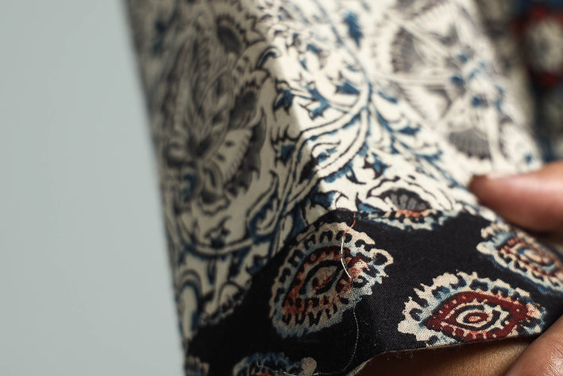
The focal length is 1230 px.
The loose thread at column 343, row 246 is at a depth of 330 millimetres.
